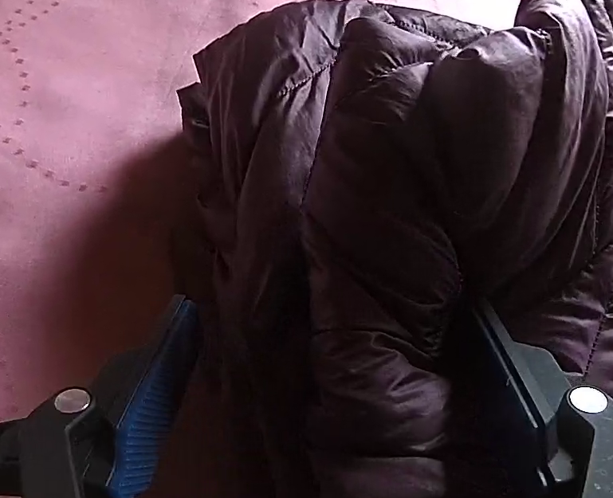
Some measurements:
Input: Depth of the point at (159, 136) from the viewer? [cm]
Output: 21
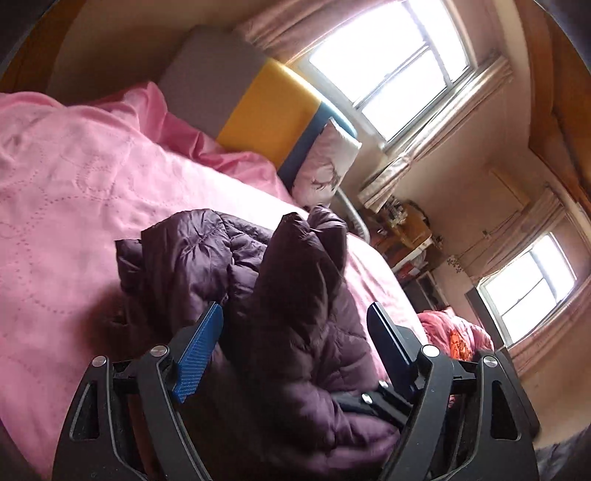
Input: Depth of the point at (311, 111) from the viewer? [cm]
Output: 103
